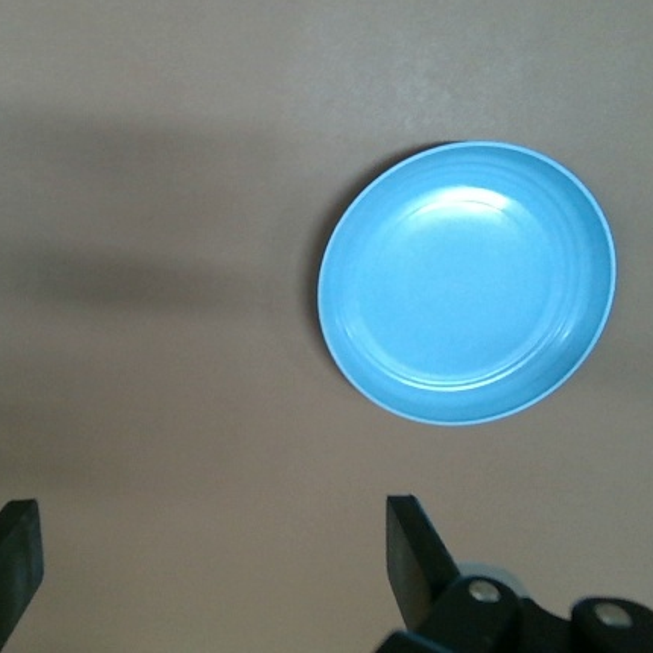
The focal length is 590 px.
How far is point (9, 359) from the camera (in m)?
0.437
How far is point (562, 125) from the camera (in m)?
0.383
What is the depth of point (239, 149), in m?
0.391
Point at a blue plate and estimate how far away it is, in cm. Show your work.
Location: (468, 277)
Edge pixels: (360, 390), (573, 176)
Span in pixels = √((573 − 360)² + (390 − 176)²) = 302 px
Real span ≈ 19.6 cm
Depth = focal length × real span / span in pixels = 590 × 19.6 / 302 = 38.3 cm
